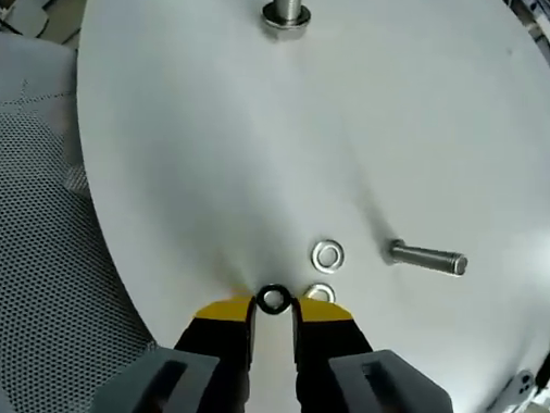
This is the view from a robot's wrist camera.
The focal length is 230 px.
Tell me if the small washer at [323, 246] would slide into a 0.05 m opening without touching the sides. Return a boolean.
true
